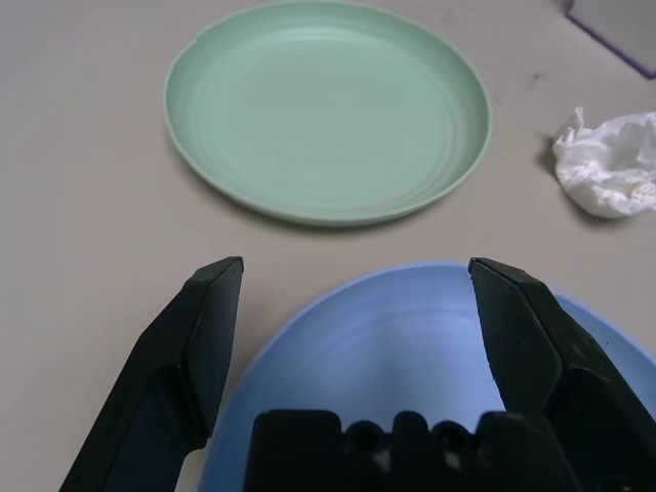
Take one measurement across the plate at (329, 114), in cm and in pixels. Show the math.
Physical size ~ 19.4 cm
Edge pixels: (166, 114), (490, 114)
Apparent size = 490 - 166 = 324 px
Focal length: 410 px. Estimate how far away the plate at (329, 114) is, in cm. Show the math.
Distance = focal length * physical size / apparent size = 410 * 19.4 / 324 = 24.5 cm
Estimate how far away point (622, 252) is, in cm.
22.9
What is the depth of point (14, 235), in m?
0.21
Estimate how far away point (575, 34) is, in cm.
35.0
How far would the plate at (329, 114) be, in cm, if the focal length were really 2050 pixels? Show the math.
Distance = focal length * physical size / apparent size = 2050 * 19.4 / 324 = 122.7 cm
